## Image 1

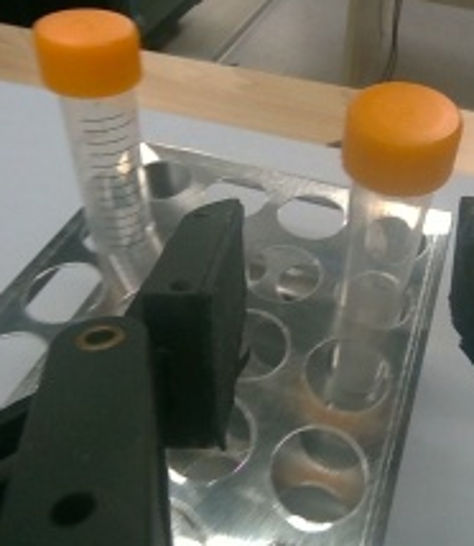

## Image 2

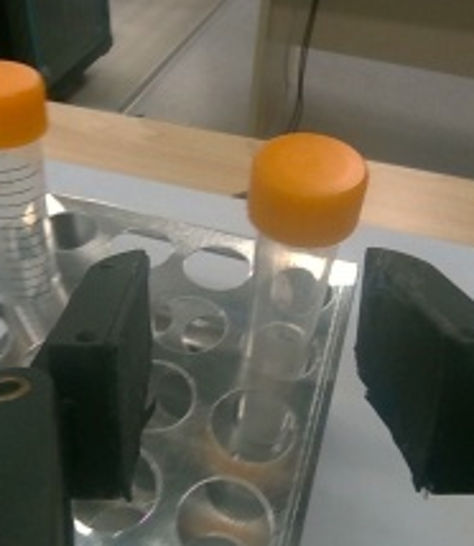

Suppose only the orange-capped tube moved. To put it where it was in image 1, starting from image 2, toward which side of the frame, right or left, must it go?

right

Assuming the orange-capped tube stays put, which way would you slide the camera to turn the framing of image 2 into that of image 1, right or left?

left

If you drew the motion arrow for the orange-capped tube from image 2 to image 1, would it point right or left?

right

